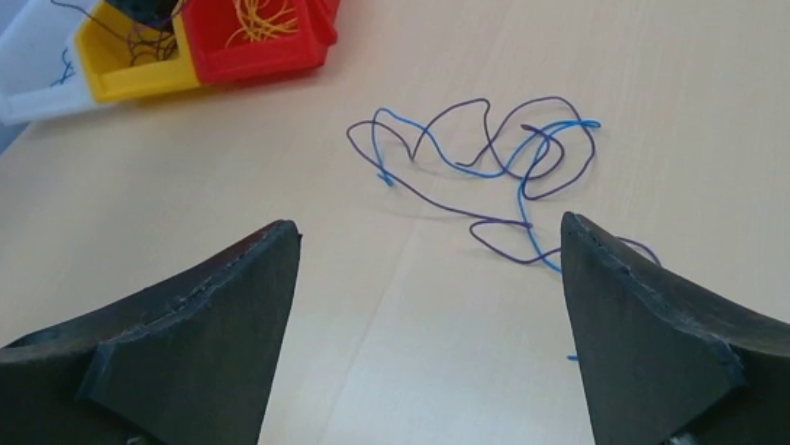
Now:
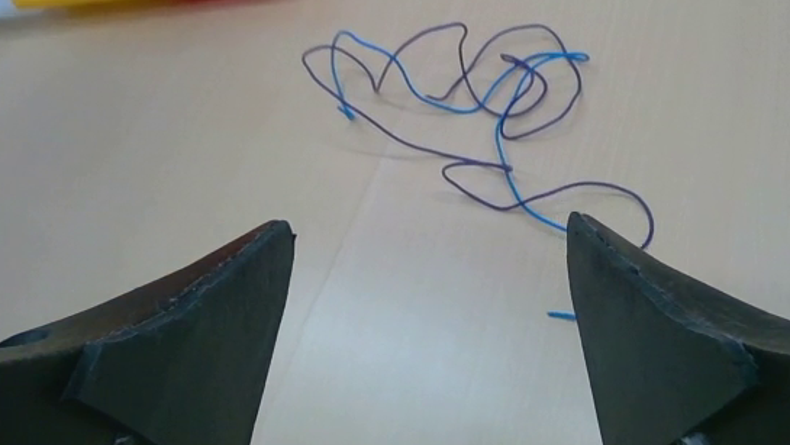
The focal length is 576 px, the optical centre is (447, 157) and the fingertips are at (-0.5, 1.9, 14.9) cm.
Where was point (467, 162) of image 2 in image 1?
[491, 221]
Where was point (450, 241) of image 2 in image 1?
[478, 293]
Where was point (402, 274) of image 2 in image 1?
[435, 325]
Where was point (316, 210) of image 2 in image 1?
[358, 268]
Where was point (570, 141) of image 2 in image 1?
[585, 200]
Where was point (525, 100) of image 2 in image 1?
[543, 164]
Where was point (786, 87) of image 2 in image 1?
[784, 149]
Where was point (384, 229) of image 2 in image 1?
[419, 283]
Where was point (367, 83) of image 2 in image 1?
[404, 152]
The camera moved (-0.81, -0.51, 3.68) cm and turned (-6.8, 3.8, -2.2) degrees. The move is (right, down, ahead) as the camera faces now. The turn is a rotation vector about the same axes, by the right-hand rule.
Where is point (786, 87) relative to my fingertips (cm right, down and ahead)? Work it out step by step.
Match in image 1: (784, 149)
Lens distortion: small
With the camera's turn undone = (784, 149) rotated by (6.8, -3.8, 2.2) degrees = (738, 94)
Disparity in x = 738 - 786 = -48 px
Pixels from centre = 738 - 447 = 291 px
Depth = (focal length * move right - pixels from centre * move ahead) / disparity = (576 * (-0.81) - 291 * 3.68) / (-48) = (-466.56 - 1070.88) / (-48) = -1537.44 / (-48) = 32.0 cm
Right of the camera: about 19.0 cm
Down from the camera: about -4.0 cm
Offset = (right, down, depth) - fingertips = (19.0, -4.0, 32.0) - (-0.5, 1.9, 14.9) = (19.5, -5.9, 17.1) cm
Would the fingertips close on that exact spot? no
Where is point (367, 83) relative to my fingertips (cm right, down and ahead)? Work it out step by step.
Match in image 1: (404, 152)
Lens distortion: small
With the camera's turn undone = (404, 152) rotated by (6.8, -3.8, 2.2) degrees = (366, 81)
Disparity in y = 81 - 83 = -2 px, too small to triangulate
Estimated depth: about 38.9 cm
Right of the camera = (x - centre x) * depth / focal length = (367 - 447) * 38.9 / 576 = -5.4 cm
Down from the camera = (y - centre y) * depth / focal length = (83 - 157) * 38.9 / 576 = -5.0 cm
Offset = (right, down, depth) - fingertips = (-5.4, -5.0, 38.9) - (-0.5, 1.9, 14.9) = (-4.9, -6.9, 24.0) cm
Would the fingertips close on that exact spot? no
